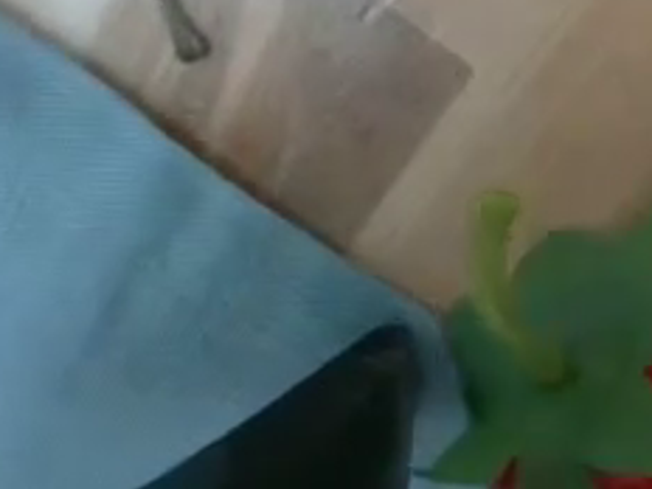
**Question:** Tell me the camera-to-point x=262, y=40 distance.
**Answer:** ~10.5 cm

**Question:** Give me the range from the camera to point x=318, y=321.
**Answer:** ~11.1 cm

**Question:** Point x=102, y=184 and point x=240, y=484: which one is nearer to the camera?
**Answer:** point x=240, y=484

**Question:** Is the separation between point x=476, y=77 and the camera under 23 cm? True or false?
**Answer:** true

